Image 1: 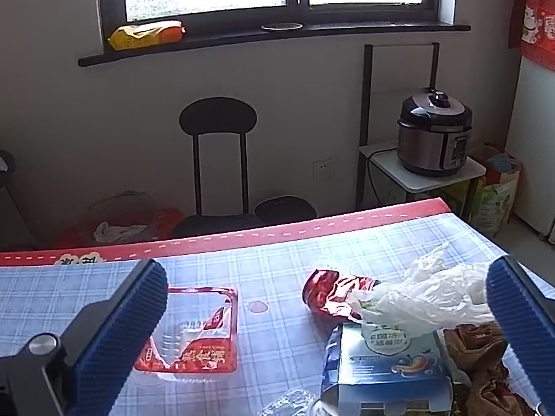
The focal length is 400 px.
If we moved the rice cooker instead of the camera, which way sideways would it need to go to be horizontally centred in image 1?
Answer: Left.
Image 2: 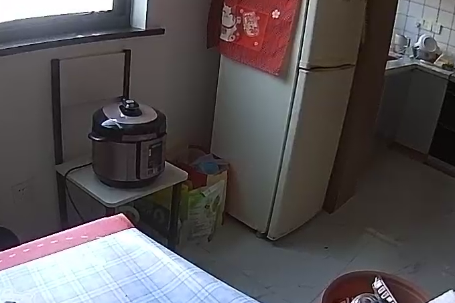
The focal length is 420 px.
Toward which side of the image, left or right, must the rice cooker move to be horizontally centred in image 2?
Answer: Right.
